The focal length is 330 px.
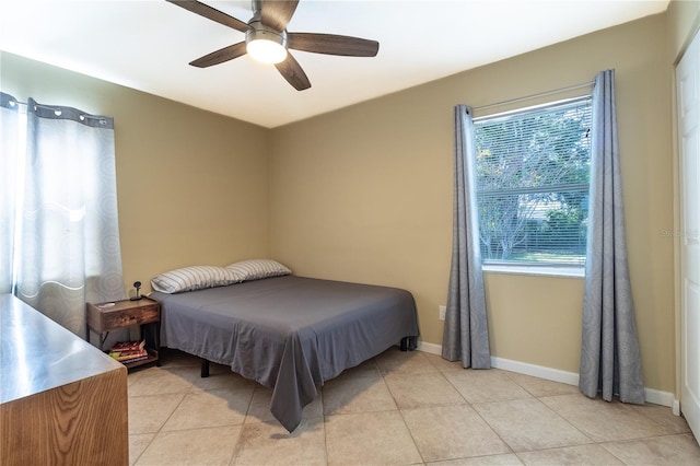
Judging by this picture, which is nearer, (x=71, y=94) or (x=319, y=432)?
(x=319, y=432)

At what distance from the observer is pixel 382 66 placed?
103 inches

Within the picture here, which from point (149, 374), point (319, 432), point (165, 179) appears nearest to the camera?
point (319, 432)

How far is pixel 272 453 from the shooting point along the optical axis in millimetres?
1649

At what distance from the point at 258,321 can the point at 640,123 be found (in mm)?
2697

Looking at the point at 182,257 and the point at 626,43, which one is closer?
the point at 626,43

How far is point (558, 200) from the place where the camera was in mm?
2422

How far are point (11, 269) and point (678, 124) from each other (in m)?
4.34

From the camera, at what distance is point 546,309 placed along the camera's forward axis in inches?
95.0

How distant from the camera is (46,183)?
2426 mm

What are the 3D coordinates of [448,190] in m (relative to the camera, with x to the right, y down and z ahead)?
(0.84, -0.36, 2.81)

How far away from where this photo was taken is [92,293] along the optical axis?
266 cm

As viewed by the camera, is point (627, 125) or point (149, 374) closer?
point (627, 125)

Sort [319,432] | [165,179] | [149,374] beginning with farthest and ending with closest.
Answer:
[165,179] > [149,374] > [319,432]

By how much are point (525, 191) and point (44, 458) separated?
2846 mm

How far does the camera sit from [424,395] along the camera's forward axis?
221 centimetres

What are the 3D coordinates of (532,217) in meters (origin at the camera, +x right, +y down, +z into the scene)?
(1.40, -0.12, 2.55)

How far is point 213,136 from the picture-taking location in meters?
3.57

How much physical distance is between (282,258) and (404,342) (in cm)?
182

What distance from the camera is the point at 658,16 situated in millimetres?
2035

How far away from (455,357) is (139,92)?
142 inches

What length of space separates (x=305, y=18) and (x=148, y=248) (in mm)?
2378

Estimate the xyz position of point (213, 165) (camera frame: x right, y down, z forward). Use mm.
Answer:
(-1465, -724, 3570)
